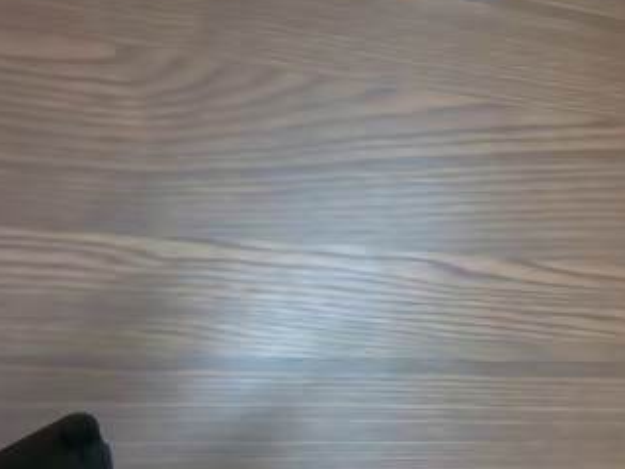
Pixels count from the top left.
Q: How far away from the viewer does point (77, 348) sit in millimetres? No need to be exact.
A: That's 391 millimeters.
Q: Let me check the distance from point (247, 165) to point (100, 79). (Unit: millimetres) No need to be exact.
A: The distance is about 103 millimeters.
Q: Checking: how far is point (247, 165) from my camera right now in millimetres? No need to be exact.
A: About 428 millimeters from the camera.
Q: Let me know the depth of point (518, 47). (Unit: millimetres) No need to be exact.
A: Roughly 479 millimeters from the viewpoint.
Q: Length of the straight line joining point (356, 288) and point (153, 69) in millimetres? No need to be exact.
A: Roughly 192 millimeters.
Q: Any idea how far point (45, 393) is from point (518, 47) in millimetres? No need to be exact.
A: It comes to 398 millimeters.
